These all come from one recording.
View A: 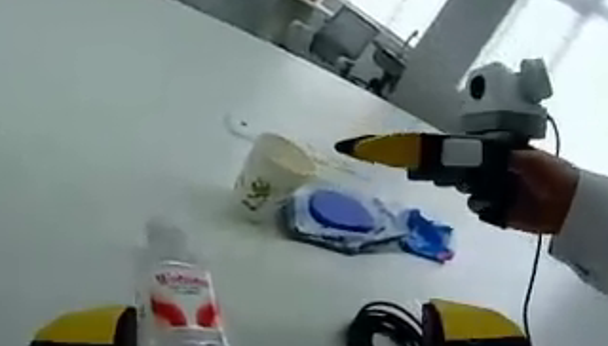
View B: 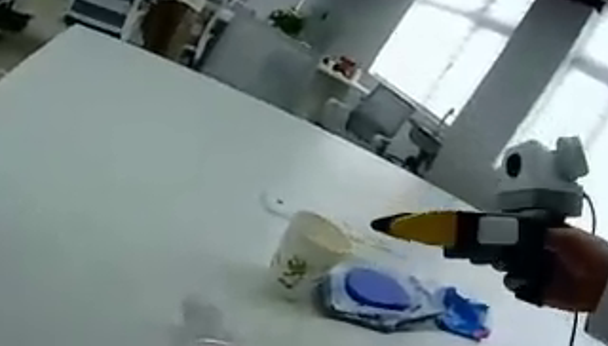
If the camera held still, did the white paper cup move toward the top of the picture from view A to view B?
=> no
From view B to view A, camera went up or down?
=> down
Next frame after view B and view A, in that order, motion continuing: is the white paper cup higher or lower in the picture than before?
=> higher
